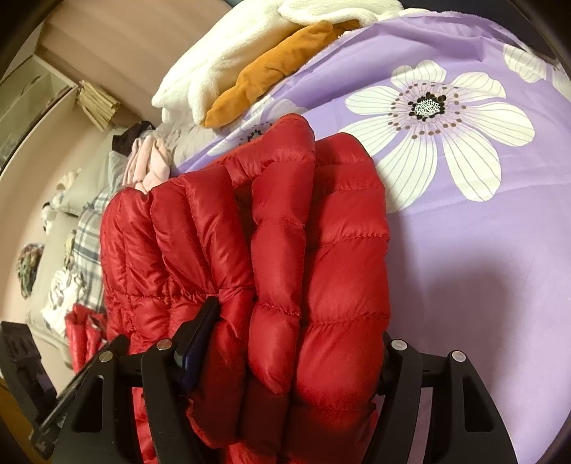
**Question:** From where the camera sits, does the point at x=254, y=250 lie nearer than the point at x=321, y=349? Return a boolean.
**Answer:** false

**Question:** need distance the point at x=168, y=348 to the point at x=357, y=226
Roughly is fine.
**Answer:** About 10 cm apart.

**Question:** Distance of the point at x=168, y=348 from the lens? Roughly is fine.
**Answer:** It's about 7 cm away.

**Question:** What's the camera's distance to the point at x=172, y=255? Roughly is fine.
**Answer:** That's 10 cm.

**Question:** Estimate depth: the point at x=226, y=389. Roughly is fine.
**Answer:** Roughly 7 cm from the viewpoint.

**Question:** If I'm looking through this camera, how far away is the point at x=357, y=226? Roughly is fine.
**Answer:** Close to 10 cm.

**Question:** How far is the point at x=266, y=183 located from the point at x=321, y=349? Roughly is fine.
**Answer:** Somewhere around 8 cm.

**Question:** How far away does the point at x=266, y=183 sit from the point where this was shot? Roughly is fine.
**Answer:** Looks like 11 cm.

